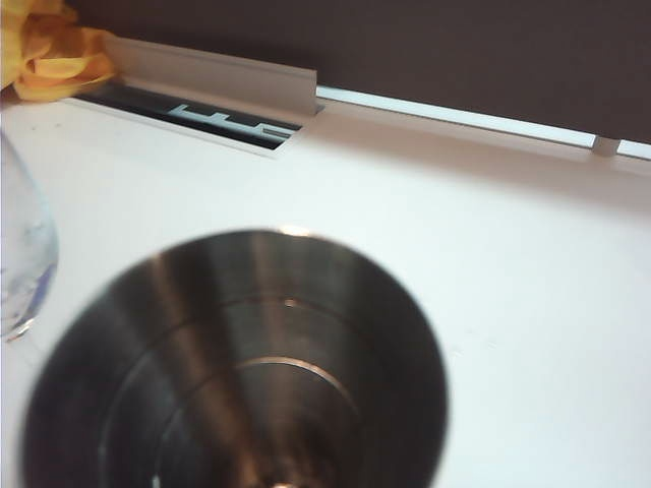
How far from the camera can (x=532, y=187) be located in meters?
0.440

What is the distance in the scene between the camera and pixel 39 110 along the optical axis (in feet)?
2.051

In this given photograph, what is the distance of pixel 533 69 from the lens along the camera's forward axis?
0.453 metres

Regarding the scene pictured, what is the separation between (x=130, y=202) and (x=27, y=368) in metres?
0.188

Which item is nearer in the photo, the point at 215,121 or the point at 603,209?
the point at 603,209

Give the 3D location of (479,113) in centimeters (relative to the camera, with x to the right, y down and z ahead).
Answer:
(16.3, -14.2, 51.1)

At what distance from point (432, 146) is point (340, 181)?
11.9 centimetres

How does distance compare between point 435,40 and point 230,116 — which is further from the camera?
point 230,116

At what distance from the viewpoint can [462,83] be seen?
497mm

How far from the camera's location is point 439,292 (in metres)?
0.345

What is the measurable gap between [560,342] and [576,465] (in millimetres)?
82

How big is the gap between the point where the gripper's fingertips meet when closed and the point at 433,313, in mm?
248

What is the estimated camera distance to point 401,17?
48.1cm

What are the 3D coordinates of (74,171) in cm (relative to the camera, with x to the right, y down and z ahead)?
(-27.7, -7.7, 50.2)

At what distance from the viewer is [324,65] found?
564 millimetres

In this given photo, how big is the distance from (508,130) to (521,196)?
0.121 meters

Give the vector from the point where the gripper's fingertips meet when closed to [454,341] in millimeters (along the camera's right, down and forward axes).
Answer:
(91, 29, 215)

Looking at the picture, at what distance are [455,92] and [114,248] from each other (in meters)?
0.380

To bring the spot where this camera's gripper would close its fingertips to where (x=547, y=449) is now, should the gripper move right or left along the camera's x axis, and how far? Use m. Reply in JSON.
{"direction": "right", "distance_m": 0.127}

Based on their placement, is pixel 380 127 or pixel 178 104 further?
pixel 178 104

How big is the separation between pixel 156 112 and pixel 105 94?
0.112 meters

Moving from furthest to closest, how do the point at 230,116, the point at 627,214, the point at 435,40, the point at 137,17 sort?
1. the point at 137,17
2. the point at 230,116
3. the point at 435,40
4. the point at 627,214

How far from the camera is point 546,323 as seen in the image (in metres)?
0.318

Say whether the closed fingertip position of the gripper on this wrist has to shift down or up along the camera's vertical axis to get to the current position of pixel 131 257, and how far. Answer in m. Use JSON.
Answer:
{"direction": "up", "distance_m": 0.024}

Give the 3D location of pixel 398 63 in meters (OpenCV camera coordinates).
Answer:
(0.074, -0.199, 0.516)

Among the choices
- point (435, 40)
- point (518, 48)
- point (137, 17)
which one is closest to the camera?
point (518, 48)

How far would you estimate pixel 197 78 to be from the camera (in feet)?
2.070
